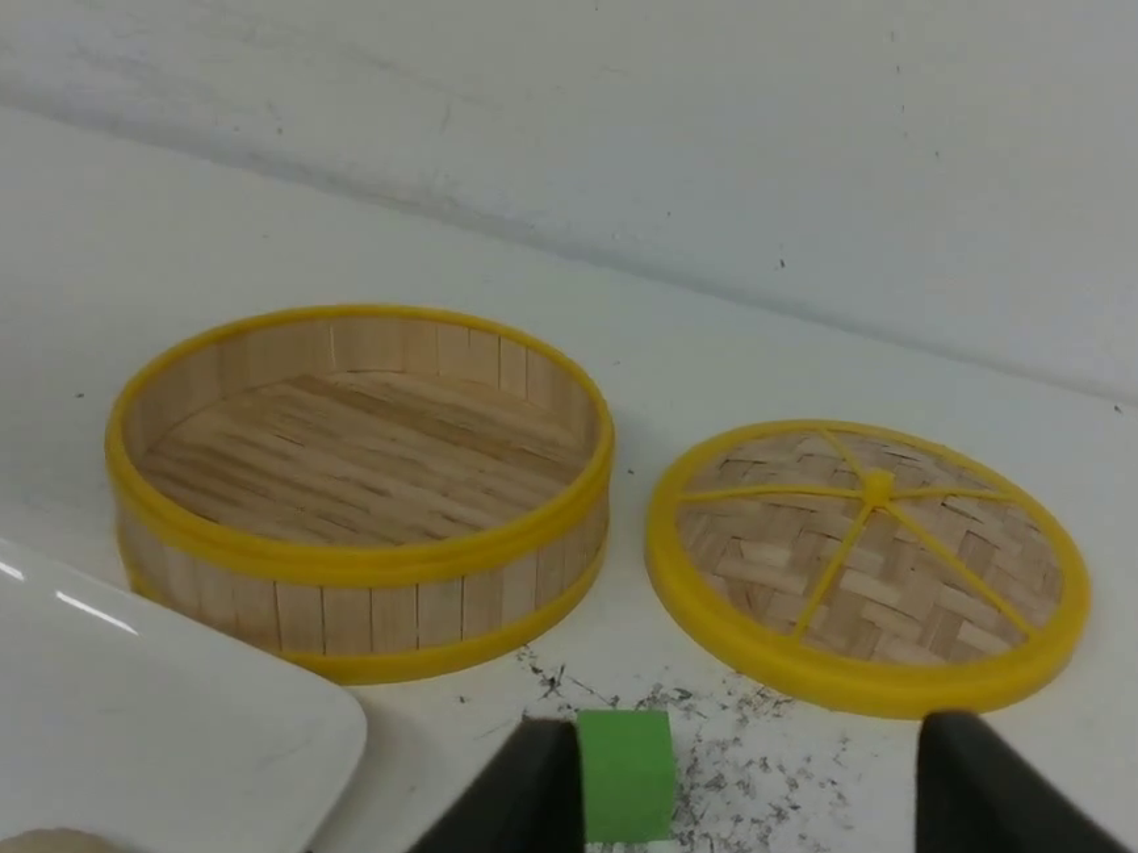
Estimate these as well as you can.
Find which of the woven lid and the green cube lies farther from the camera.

the woven lid

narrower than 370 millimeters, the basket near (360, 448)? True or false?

true

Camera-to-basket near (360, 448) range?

592 millimeters

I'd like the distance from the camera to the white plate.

460 millimeters

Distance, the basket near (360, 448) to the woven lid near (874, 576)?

260 millimeters

